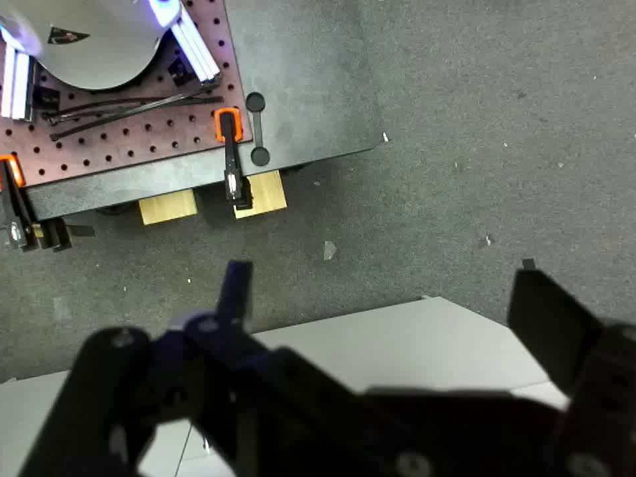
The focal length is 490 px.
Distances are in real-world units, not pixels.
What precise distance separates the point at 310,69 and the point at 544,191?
4.195ft

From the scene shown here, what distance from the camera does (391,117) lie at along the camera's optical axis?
1586 millimetres

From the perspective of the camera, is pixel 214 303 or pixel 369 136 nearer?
pixel 369 136

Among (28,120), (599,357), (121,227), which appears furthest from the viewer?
(121,227)

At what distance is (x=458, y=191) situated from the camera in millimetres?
1624

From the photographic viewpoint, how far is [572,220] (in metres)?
1.675

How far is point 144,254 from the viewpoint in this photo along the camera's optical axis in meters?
1.488

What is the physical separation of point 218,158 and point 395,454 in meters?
0.575

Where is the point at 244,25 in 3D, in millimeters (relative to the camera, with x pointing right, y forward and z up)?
(-95, 615, 272)

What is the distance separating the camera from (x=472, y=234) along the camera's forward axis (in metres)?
1.635

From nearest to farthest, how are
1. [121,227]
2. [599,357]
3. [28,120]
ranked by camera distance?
[599,357] → [28,120] → [121,227]

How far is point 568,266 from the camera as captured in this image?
66.07 inches

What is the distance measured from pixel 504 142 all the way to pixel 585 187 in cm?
31.3

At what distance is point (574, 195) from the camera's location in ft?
5.491

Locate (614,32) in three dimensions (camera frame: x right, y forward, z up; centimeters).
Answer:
(96.7, 167.0, 67.5)

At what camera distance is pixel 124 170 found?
0.598m

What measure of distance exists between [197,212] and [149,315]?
35.6 cm

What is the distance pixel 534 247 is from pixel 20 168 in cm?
153.6

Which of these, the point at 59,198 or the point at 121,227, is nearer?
the point at 59,198

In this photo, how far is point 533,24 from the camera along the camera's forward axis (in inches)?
64.34

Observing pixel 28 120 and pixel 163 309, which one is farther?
pixel 163 309

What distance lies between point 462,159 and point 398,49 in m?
0.412

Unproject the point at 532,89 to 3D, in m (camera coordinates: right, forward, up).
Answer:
(0.698, 1.643, 0.488)
